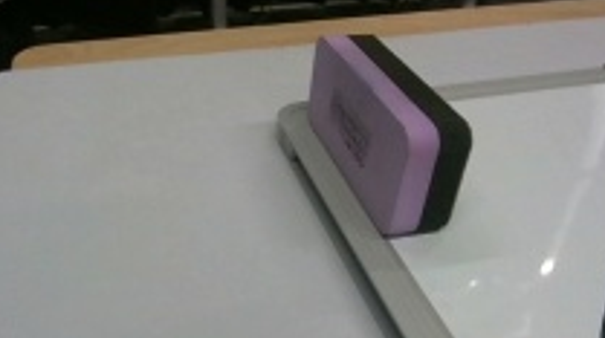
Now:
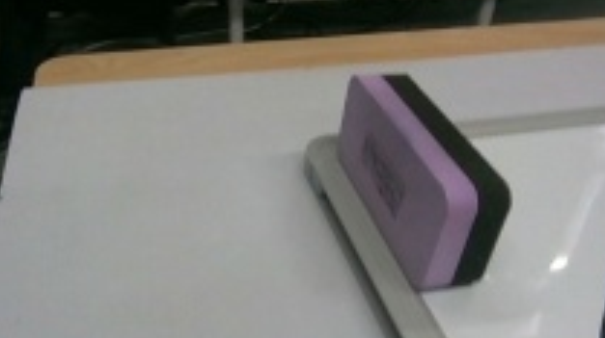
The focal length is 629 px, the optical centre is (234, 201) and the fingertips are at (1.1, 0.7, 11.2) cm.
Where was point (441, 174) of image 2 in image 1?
[402, 115]
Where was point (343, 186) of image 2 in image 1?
[313, 147]
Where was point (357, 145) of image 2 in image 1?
[325, 105]
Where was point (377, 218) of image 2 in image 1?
[346, 171]
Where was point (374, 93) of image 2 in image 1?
[339, 50]
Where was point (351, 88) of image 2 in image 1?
[318, 48]
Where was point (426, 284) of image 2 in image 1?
[394, 229]
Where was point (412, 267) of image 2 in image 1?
[379, 212]
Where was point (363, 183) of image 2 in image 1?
[332, 140]
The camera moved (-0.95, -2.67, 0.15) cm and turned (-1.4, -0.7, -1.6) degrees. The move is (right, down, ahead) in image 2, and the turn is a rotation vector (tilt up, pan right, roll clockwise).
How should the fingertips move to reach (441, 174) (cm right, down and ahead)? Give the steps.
In image 1: (402, 115)
Lens distortion: small
Without the rotation = (402, 115) rotated by (1.4, 0.7, 1.6) degrees = (413, 104)
Shift in y = 104 - 174 = -70 px
Pixels from centre = 104 - 201 = -97 px
Depth = (focal length * move down - pixels from centre * move ahead) / shift = (629 * (-2.67) - (-97) * 0.15) / (-70) = (-1679.43 - (-14.55)) / (-70) = -1664.88 / (-70) = 23.8 cm
Right of the camera = (x - centre x) * depth / focal length = (441 - 234) * 23.8 / 629 = 7.8 cm
Down from the camera = (y - centre y) * depth / focal length = (174 - 201) * 23.8 / 629 = -1.0 cm
From the fingertips = (right, down, depth) - fingertips = (7.8, -1.0, 23.8) - (1.1, 0.7, 11.2) = (6.7, -1.7, 12.6) cm
Between the fingers? no
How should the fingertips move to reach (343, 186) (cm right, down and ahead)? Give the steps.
In image 1: (313, 147)
Lens distortion: small
Without the rotation = (313, 147) rotated by (1.4, 0.7, 1.6) degrees = (323, 134)
Shift in y = 134 - 186 = -52 px
Pixels from centre = 134 - 201 = -67 px
Depth = (focal length * move down - pixels from centre * move ahead) / shift = (629 * (-2.67) - (-67) * 0.15) / (-52) = (-1679.43 - (-10.05)) / (-52) = -1669.38 / (-52) = 32.1 cm
Right of the camera = (x - centre x) * depth / focal length = (343 - 234) * 32.1 / 629 = 5.6 cm
Down from the camera = (y - centre y) * depth / focal length = (186 - 201) * 32.1 / 629 = -0.8 cm
From the fingertips = (right, down, depth) - fingertips = (5.6, -0.8, 32.1) - (1.1, 0.7, 11.2) = (4.5, -1.5, 20.9) cm
Between the fingers? no
